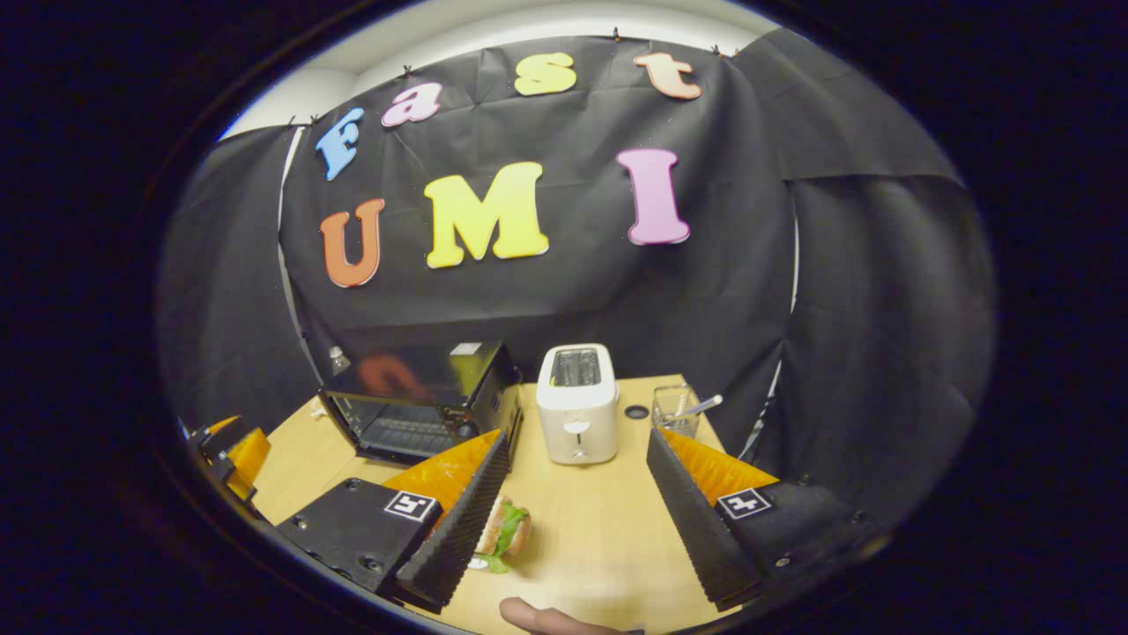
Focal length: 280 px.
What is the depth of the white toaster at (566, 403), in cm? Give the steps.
Real size ~ 12.1 cm
Edges: (538, 403), (615, 403)
Size in the image = 615 - 538 = 77 px
Distance from the camera = focal length * real size / size in the image = 280 * 12.1 / 77 = 44.0 cm
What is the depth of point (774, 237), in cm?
64.5
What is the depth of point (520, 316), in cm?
78.9
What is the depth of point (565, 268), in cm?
74.4
